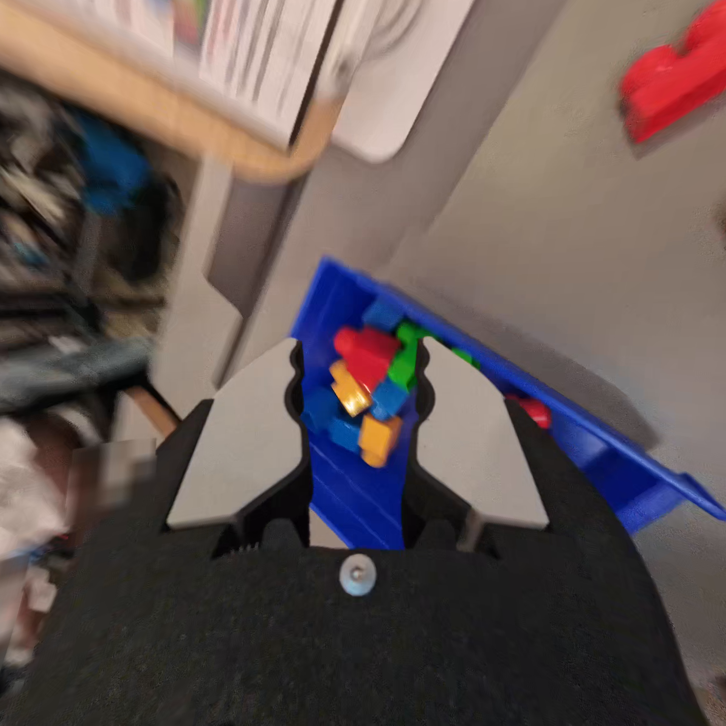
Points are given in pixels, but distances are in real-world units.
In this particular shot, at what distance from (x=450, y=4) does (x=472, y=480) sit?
36.3cm

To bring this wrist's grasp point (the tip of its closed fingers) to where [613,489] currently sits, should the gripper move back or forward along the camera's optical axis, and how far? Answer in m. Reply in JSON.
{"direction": "forward", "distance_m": 0.092}

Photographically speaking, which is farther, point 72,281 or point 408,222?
point 72,281

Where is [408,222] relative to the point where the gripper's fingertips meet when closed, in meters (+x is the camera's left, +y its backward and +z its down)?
(-0.045, -0.156, -0.129)

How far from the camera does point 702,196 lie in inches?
7.91

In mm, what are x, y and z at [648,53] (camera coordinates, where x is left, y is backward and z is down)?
(-172, -183, -186)

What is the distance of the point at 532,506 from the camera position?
0.206 feet

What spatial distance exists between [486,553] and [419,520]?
26.6 centimetres

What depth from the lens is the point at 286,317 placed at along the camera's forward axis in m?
0.398

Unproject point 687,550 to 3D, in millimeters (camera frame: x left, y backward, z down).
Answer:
(-257, -241, 148)

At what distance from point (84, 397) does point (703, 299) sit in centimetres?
126.5

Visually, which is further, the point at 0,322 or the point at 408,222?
the point at 0,322

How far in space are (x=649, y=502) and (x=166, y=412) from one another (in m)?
0.695

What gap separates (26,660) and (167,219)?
174.6 cm

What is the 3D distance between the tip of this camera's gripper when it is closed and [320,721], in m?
0.119

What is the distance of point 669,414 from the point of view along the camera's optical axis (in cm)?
23.0

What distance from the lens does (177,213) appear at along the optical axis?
5.203ft

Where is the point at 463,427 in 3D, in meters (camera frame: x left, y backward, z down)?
(-0.027, -0.081, 0.017)

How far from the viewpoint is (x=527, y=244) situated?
0.833ft

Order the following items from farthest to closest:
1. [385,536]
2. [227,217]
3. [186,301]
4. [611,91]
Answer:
[186,301]
[227,217]
[385,536]
[611,91]

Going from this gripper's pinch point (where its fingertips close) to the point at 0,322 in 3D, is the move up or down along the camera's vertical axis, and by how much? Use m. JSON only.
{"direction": "up", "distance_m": 0.265}

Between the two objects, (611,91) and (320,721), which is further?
(611,91)

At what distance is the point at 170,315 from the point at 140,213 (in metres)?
1.435

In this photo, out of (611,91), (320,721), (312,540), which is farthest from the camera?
(312,540)

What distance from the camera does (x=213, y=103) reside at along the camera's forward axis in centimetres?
16.8

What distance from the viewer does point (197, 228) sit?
0.451 metres

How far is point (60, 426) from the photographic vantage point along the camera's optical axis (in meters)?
0.810
